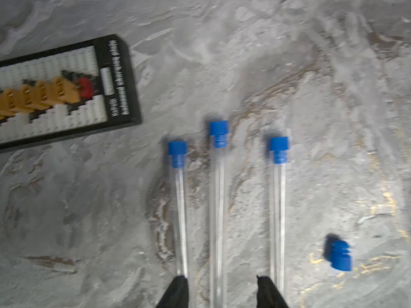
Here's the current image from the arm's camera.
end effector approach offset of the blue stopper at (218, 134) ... 11.4 centimeters
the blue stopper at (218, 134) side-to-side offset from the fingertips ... left 0.6 centimeters
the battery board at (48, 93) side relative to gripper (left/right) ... left
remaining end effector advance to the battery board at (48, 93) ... 11.7 centimeters
